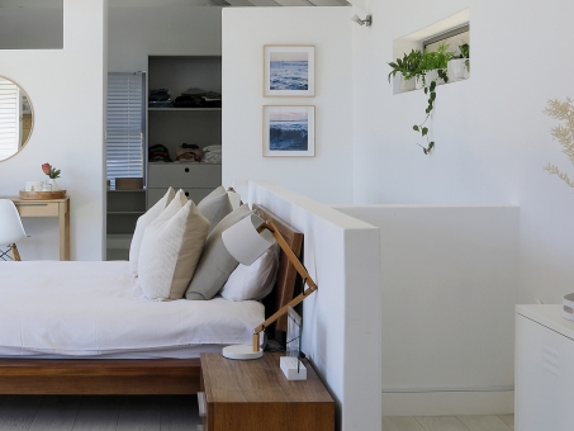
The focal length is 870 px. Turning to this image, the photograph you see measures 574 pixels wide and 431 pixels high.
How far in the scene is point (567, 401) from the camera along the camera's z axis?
271 cm

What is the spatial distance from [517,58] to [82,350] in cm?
233

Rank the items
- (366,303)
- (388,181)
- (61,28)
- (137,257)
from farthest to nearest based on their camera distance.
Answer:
(61,28), (388,181), (137,257), (366,303)

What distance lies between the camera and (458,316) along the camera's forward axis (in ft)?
13.1

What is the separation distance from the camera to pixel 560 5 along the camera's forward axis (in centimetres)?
368

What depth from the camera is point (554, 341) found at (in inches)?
110

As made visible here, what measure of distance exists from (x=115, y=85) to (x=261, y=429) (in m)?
6.55

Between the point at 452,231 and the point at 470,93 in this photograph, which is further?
the point at 470,93

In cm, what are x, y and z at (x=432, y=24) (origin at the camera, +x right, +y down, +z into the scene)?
(86, -115, 531)

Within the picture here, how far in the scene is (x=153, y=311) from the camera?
3655 mm

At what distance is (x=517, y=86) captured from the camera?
411 centimetres

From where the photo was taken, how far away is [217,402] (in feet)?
9.56

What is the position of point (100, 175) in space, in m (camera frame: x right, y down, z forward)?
(-1.55, -0.33, 7.08)

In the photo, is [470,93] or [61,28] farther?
[61,28]

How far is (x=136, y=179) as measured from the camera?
29.2 feet

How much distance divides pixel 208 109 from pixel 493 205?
551cm

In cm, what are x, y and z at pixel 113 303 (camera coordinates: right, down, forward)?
(-76, 38, 375)

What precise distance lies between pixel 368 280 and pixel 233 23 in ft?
14.7

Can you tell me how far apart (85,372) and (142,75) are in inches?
230

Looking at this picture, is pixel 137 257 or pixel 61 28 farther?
pixel 61 28

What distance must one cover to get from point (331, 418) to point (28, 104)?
190 inches

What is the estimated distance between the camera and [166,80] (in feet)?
31.4

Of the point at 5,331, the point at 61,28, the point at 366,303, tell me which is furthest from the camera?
the point at 61,28
